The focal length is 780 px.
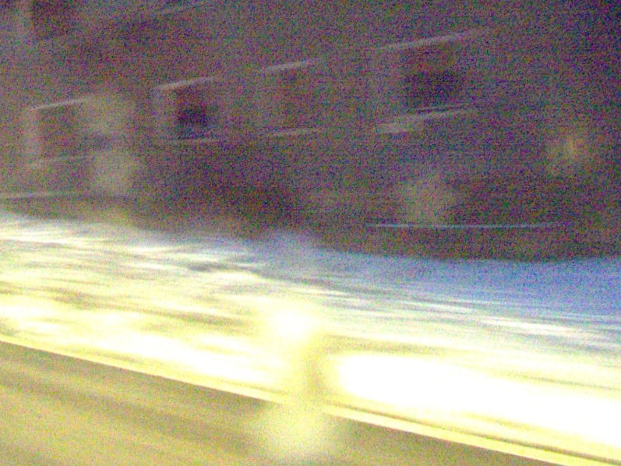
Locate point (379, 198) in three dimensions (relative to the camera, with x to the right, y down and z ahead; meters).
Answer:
(1.18, -0.62, 14.40)

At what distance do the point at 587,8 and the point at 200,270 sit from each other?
7318 millimetres

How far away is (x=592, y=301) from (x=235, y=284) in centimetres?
380

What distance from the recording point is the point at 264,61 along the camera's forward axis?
1531 cm

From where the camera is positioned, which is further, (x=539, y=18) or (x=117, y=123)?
(x=117, y=123)

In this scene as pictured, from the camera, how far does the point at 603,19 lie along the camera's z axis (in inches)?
544

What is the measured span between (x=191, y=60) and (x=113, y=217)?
3.67 metres

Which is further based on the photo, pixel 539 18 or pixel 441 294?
pixel 539 18

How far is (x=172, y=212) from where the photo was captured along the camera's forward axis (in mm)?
16947

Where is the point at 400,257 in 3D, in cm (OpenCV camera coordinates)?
(134, 36, 1262)

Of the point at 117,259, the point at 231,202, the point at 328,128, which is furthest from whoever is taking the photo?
the point at 231,202

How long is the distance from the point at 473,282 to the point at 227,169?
6.84 m

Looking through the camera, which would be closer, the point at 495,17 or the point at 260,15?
the point at 495,17

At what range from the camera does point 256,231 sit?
14164 mm

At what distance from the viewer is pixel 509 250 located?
12.0 metres

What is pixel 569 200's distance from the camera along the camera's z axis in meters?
12.7

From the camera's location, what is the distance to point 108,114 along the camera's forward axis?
696 inches

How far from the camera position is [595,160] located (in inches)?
496

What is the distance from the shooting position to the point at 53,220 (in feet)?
53.0

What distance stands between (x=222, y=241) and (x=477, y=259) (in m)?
4.36

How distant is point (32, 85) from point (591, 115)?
42.5 ft

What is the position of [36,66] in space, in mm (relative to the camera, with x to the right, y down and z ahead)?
(-6914, -4075, 18716)

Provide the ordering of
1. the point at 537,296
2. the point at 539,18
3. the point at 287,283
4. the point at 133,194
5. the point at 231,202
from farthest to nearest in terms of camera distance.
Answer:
1. the point at 133,194
2. the point at 231,202
3. the point at 539,18
4. the point at 287,283
5. the point at 537,296
